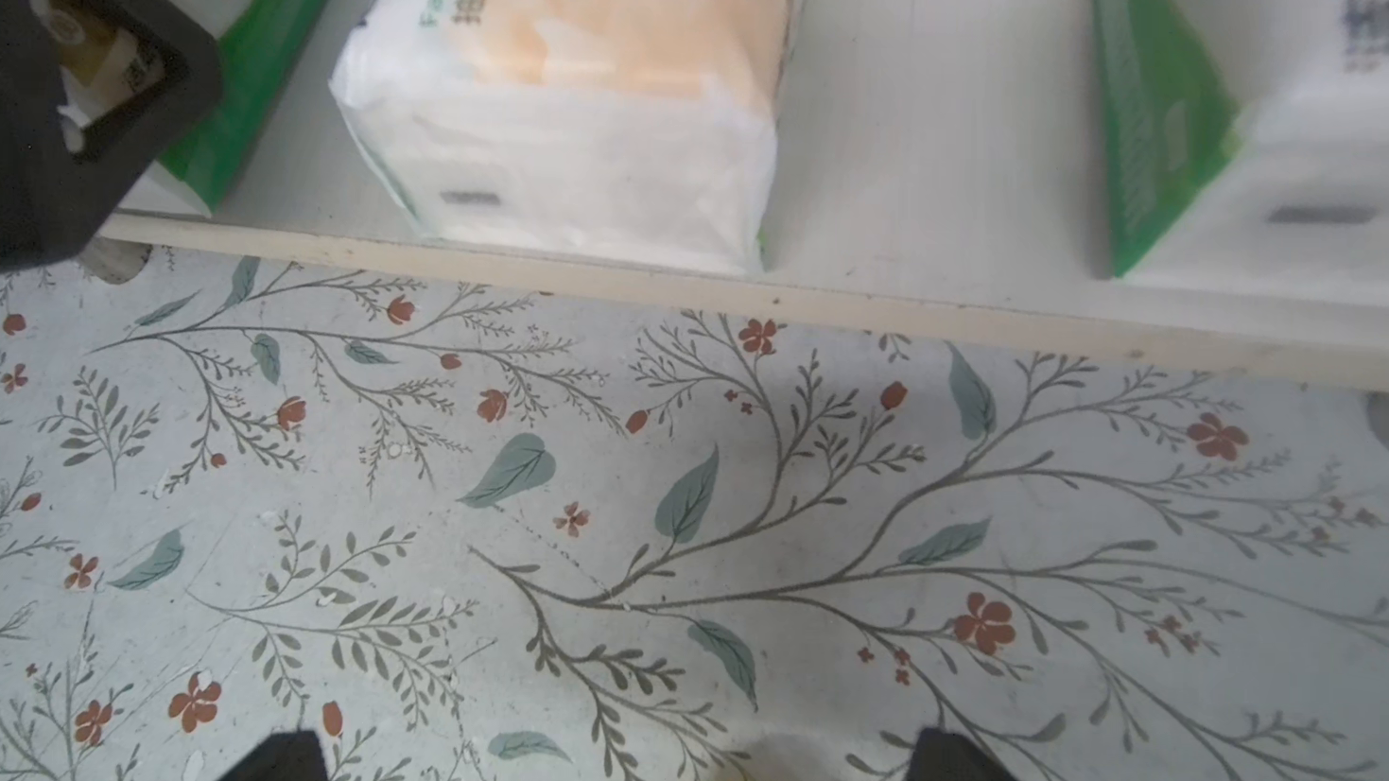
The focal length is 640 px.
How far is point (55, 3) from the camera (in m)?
0.136
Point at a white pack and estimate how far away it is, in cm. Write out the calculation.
Pixel: (557, 78)
Opposite edges: (368, 13), (782, 67)
Apparent size = sqrt((782 - 368)^2 + (67 - 13)^2) = 418 px
Physical size ≈ 8.0 cm
Distance from the camera = focal length * physical size / apparent size = 640 * 8.0 / 418 = 12.2 cm
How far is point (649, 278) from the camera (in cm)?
16.6
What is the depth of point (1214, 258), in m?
0.126
